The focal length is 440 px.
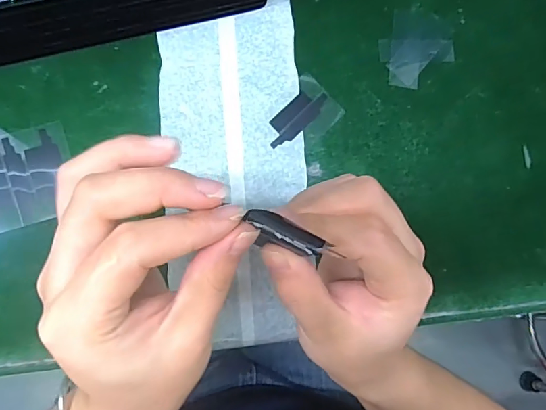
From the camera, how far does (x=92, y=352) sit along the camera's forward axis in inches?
5.69

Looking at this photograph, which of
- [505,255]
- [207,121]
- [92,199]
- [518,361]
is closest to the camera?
[92,199]

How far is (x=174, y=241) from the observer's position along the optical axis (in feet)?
0.473

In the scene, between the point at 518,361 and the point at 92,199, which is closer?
the point at 92,199

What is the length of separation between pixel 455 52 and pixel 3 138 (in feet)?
0.991

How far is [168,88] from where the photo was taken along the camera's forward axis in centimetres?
27.6

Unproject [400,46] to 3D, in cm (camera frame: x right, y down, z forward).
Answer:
(8.8, -11.0, 30.8)

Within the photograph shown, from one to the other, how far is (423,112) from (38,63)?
252 millimetres

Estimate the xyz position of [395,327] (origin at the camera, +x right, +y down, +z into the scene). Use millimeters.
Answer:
(53, 53, 190)

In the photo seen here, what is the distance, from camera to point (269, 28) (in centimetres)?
29.2

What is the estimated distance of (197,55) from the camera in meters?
0.282

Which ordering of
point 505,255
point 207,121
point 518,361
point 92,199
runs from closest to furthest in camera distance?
1. point 92,199
2. point 207,121
3. point 505,255
4. point 518,361

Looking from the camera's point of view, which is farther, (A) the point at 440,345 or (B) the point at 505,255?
(A) the point at 440,345

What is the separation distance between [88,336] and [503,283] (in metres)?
0.271

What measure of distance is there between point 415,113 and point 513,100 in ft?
0.246

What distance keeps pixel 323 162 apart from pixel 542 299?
17.8cm

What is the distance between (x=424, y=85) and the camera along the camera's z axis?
309mm

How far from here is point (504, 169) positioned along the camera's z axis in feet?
1.032

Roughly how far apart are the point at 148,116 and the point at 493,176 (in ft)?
0.784

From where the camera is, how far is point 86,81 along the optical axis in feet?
0.877

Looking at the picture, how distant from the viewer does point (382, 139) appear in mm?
299

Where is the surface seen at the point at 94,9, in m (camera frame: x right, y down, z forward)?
(-0.098, -0.107, 0.237)

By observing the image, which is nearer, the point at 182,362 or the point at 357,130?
the point at 182,362
